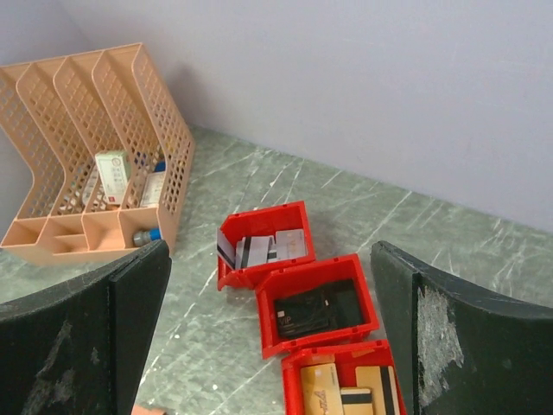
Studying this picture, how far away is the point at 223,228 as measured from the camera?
0.624 m

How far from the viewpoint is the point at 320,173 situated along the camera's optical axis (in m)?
0.742

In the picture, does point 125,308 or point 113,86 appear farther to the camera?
point 113,86

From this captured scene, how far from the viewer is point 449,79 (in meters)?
0.455

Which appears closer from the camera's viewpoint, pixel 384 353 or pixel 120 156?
pixel 384 353

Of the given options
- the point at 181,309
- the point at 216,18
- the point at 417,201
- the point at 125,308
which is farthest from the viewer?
the point at 417,201

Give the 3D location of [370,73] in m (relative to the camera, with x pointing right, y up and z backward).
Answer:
(0.132, 0.200, -0.512)

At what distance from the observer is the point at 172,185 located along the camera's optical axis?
2.358 feet

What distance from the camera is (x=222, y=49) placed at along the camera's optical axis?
63.0 centimetres

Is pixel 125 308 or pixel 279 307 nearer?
pixel 125 308

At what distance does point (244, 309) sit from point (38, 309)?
21.79 inches

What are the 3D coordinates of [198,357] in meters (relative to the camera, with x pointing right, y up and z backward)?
(-0.142, -0.255, -0.565)

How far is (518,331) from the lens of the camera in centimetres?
6.1

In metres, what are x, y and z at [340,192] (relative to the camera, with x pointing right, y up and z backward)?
(0.120, 0.026, -0.706)

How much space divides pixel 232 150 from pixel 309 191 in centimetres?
23.6

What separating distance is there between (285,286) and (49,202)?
603 millimetres

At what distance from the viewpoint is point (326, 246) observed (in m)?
0.642

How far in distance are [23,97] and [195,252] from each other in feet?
1.552

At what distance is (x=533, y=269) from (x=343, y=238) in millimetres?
315

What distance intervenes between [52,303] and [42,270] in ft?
2.640

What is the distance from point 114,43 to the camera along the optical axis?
79.1cm

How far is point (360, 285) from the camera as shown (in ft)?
1.665

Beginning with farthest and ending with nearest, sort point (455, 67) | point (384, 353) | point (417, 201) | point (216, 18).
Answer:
point (417, 201) > point (216, 18) > point (384, 353) > point (455, 67)
